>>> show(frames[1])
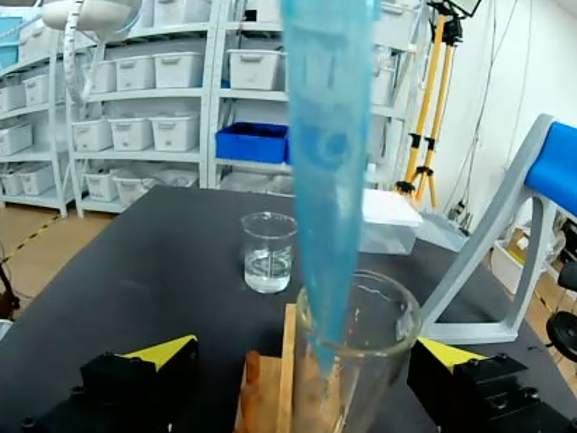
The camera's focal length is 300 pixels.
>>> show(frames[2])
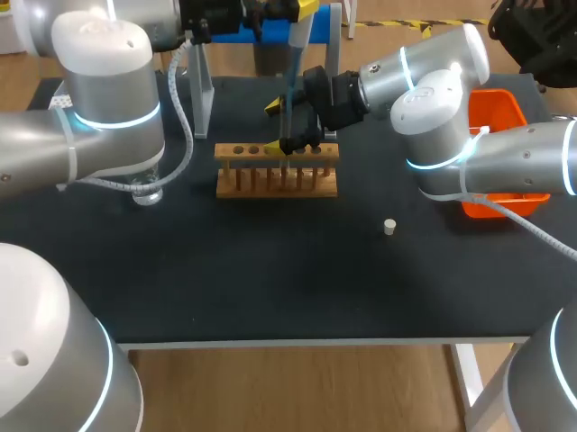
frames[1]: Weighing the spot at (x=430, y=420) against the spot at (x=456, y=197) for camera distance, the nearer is the spot at (x=430, y=420).
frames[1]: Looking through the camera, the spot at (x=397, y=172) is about 1.7 meters away.
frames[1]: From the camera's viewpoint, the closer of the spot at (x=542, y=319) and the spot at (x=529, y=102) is the spot at (x=542, y=319).
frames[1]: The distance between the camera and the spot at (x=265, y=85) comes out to 1.6 meters.
